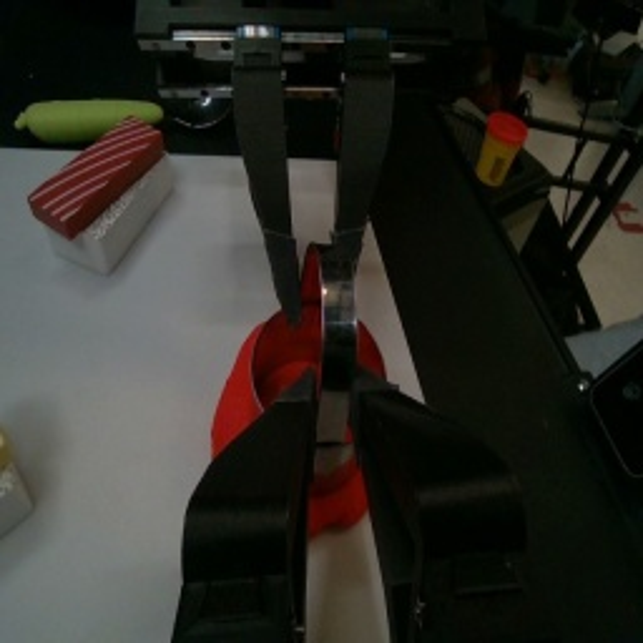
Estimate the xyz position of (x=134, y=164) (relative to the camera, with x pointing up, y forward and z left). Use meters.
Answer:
(0.069, 0.224, 0.108)

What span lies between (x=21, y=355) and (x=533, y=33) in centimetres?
60.8

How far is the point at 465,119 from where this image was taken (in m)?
0.739

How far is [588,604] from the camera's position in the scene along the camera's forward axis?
179 mm

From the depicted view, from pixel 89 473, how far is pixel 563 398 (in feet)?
0.836

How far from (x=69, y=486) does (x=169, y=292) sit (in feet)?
0.292

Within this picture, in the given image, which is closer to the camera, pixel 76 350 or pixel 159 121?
pixel 76 350

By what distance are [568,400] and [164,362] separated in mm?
231

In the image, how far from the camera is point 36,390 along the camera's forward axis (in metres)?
0.183

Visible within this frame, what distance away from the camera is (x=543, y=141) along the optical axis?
194.2 cm

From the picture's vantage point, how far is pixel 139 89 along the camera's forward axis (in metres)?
0.319

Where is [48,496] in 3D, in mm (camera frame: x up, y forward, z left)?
(-54, 162, 114)

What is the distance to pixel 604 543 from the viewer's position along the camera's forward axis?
19.5cm

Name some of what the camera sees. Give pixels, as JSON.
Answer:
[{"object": "thin metal handle", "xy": [327, 327]}]

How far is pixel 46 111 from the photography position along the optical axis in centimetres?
26.3

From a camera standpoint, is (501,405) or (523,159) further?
(523,159)

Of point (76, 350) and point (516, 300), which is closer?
point (76, 350)

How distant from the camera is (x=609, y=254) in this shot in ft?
5.199
